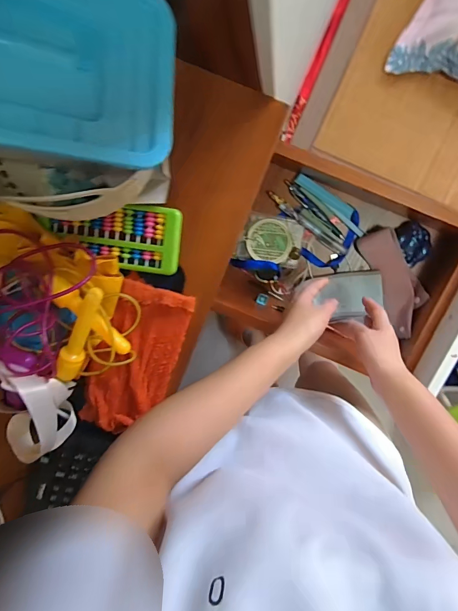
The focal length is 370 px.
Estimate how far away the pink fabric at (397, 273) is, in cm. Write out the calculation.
Edges: (360, 237), (408, 338)
Actual size ≈ 19.5 cm
Size in the image = √((408 - 360)² + (338 - 237)²) = 112 px
Distance = focal length × actual size / size in the image = 370 × 19.5 / 112 = 64.4 cm
